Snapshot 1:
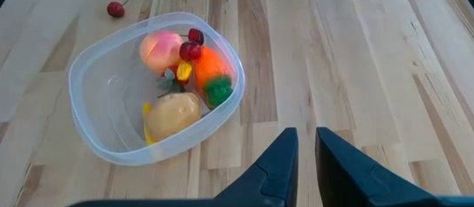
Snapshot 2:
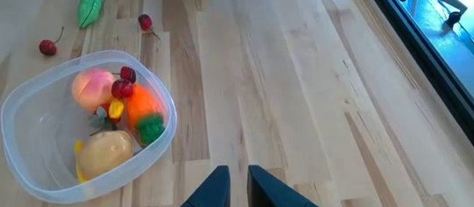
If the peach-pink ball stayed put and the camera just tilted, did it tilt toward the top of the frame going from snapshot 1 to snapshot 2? yes
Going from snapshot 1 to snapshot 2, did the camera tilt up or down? up
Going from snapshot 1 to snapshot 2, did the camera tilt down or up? up
